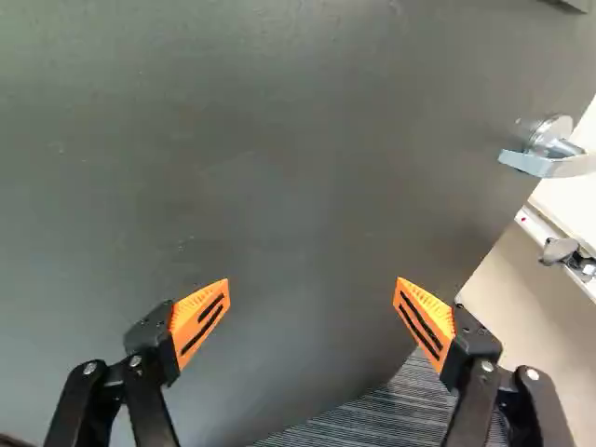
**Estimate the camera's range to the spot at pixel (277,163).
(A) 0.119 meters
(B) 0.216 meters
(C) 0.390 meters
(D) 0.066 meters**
(B)

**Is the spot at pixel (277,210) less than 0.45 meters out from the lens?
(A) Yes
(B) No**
(A)

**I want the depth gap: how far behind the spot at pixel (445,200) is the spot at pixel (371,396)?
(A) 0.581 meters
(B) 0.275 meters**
(A)

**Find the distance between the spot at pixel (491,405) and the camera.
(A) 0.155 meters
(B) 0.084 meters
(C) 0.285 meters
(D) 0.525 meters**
(B)

